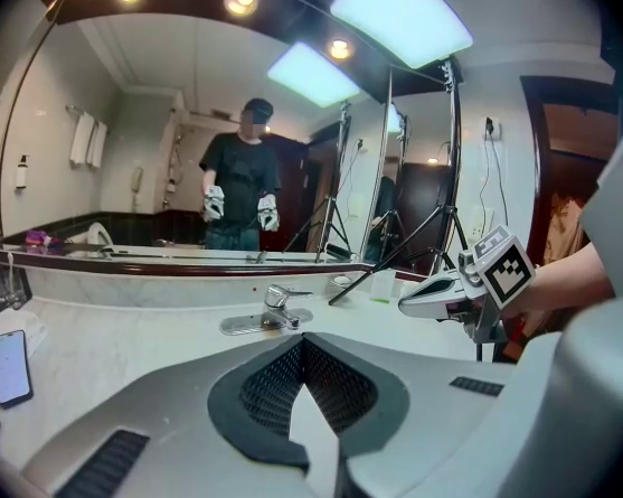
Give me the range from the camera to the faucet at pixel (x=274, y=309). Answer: It's roughly 15.7 in from the lens.
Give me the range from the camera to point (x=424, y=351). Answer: It's roughly 16.0 in from the lens.
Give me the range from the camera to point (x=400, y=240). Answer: It's roughly 36.2 in from the lens.
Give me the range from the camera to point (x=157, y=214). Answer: It's roughly 50.9 in from the lens.
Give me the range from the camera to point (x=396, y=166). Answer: It's roughly 35.2 in from the lens.
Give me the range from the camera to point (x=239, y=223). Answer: It's roughly 41.0 in from the lens.
